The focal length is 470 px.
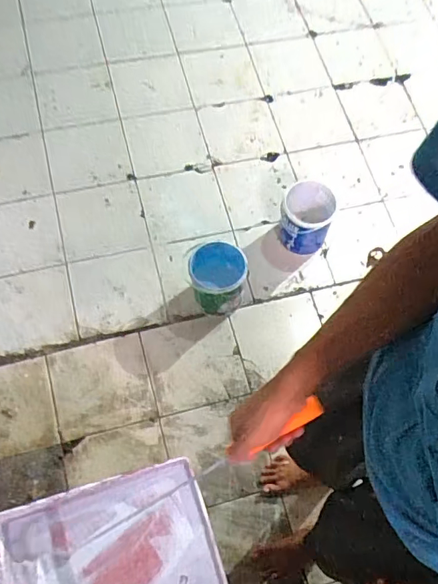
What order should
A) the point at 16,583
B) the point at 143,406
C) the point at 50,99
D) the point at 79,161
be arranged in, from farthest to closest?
the point at 50,99, the point at 79,161, the point at 143,406, the point at 16,583

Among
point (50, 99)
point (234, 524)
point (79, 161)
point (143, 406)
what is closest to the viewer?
point (234, 524)

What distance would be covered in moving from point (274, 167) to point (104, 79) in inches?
32.02

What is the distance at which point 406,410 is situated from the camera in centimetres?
46.1

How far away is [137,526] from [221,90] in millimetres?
1909

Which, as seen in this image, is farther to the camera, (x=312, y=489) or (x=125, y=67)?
(x=125, y=67)

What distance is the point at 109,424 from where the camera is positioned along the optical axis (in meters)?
1.422

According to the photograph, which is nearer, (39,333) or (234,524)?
(234,524)

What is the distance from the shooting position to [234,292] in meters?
1.477

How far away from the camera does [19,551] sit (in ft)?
2.639

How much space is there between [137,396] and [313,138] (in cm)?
120.9

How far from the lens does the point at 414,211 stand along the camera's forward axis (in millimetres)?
1865

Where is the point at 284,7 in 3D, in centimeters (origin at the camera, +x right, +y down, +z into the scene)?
(28.5, -114.9, 215.8)

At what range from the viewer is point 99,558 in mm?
794

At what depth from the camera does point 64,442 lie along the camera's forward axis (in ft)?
4.619

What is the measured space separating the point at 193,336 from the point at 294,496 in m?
0.600

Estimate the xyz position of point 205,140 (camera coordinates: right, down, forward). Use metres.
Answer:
(-0.043, -0.555, 1.916)

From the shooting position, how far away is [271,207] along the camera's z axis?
5.899 ft

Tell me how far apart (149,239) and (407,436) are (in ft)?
4.641

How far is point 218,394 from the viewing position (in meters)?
1.475

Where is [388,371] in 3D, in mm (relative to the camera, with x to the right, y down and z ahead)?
(193, 92, 513)

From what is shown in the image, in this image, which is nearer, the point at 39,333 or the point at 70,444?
the point at 70,444

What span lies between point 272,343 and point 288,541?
626mm
